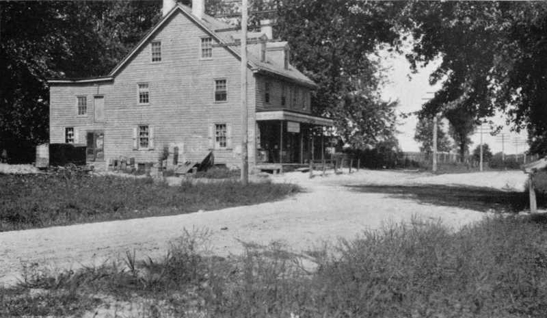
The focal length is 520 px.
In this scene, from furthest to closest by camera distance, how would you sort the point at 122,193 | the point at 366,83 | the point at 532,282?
the point at 366,83 → the point at 122,193 → the point at 532,282

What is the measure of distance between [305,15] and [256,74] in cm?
1302

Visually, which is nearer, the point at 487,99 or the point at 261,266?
the point at 261,266

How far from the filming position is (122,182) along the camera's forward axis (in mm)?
15930

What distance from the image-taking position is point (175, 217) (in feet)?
37.2

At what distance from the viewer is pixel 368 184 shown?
23828 millimetres

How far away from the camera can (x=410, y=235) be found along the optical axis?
7.18m

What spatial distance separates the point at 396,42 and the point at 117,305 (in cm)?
1482

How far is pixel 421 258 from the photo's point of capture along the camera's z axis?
20.8 ft

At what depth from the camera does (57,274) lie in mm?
5719

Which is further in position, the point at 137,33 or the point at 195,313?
the point at 137,33

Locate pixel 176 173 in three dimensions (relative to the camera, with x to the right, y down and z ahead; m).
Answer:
(-5.16, 0.76, 27.47)

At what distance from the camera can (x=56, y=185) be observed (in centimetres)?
1391

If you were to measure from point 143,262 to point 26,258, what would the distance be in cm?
188

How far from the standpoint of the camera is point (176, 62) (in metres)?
32.9

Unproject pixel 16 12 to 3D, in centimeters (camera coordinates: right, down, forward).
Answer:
(-1355, -770, 2728)

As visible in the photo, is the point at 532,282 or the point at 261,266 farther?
the point at 532,282

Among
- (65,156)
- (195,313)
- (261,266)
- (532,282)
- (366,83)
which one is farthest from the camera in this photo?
(366,83)

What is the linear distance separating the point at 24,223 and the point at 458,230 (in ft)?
27.3

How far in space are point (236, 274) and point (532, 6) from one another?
406 inches

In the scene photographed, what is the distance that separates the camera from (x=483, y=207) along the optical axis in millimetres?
15258

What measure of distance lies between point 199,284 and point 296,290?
1.07 meters

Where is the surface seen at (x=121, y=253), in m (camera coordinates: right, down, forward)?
(-2.11, 1.31, 7.18)
